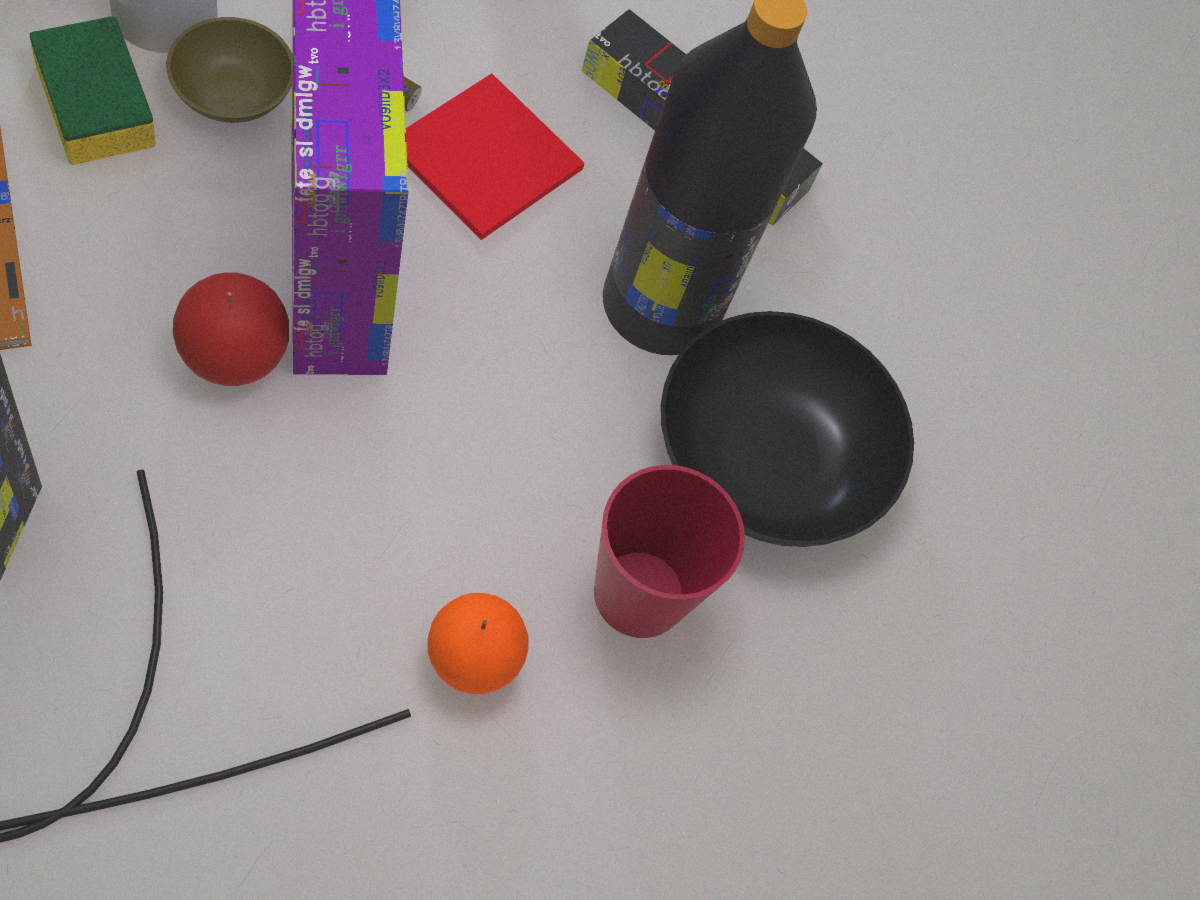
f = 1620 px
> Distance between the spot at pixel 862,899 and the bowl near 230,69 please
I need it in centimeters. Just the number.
72.3
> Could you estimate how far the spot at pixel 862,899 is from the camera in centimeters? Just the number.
99.5
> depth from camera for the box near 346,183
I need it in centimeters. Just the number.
90.1
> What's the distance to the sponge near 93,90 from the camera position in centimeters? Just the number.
111.5
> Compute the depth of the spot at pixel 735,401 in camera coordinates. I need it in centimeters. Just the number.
112.9
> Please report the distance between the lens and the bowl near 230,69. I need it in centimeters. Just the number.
117.9
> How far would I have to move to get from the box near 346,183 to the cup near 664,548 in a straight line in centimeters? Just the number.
32.0
